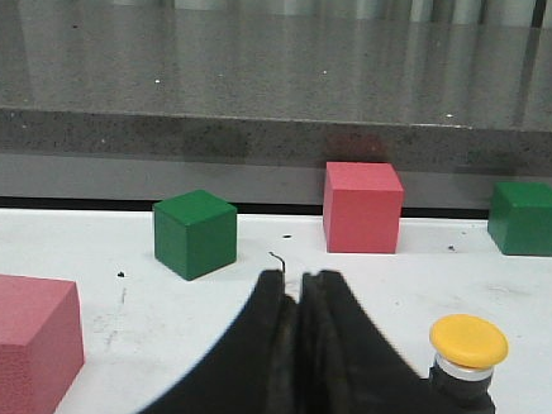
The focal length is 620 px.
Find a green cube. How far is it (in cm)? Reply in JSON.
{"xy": [195, 222], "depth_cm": 46.6}
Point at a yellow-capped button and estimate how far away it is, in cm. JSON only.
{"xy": [467, 341], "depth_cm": 30.9}
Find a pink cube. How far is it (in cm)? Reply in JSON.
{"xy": [0, 351], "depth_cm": 31.4}
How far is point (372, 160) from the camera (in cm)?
57.9
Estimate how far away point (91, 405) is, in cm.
35.6
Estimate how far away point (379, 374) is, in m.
0.082
